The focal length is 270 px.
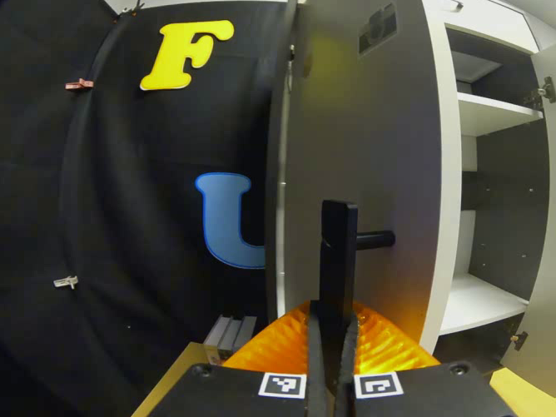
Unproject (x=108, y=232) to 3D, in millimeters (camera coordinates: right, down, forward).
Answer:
(-544, 102, 724)

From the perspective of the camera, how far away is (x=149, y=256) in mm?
747

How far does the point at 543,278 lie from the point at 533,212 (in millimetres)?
156

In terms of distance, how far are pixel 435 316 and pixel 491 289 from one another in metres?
0.575

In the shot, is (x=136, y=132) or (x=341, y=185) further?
(x=136, y=132)

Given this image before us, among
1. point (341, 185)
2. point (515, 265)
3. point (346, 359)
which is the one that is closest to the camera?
point (346, 359)

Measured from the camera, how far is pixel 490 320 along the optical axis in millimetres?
338

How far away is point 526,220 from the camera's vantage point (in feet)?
1.209

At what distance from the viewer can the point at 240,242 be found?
73.8 centimetres

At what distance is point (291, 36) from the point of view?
1.026 feet

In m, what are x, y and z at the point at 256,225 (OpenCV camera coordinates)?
(-0.059, 0.055, 0.732)

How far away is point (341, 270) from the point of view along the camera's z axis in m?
0.107

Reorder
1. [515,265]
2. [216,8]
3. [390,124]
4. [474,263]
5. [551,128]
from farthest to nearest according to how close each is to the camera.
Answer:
1. [216,8]
2. [474,263]
3. [515,265]
4. [551,128]
5. [390,124]

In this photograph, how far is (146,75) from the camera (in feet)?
2.257

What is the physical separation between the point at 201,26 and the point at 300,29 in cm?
64.8

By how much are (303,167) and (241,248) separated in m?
0.519

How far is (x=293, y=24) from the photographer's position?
31.2 cm

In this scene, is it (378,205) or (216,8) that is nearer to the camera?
(378,205)

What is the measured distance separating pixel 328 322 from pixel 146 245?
30.09 inches

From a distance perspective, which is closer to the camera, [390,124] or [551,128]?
[390,124]

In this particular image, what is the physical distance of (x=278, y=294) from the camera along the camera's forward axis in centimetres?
34.2

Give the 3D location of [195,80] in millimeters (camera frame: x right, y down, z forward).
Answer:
(-273, -429, 702)

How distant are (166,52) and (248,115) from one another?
16.11 inches
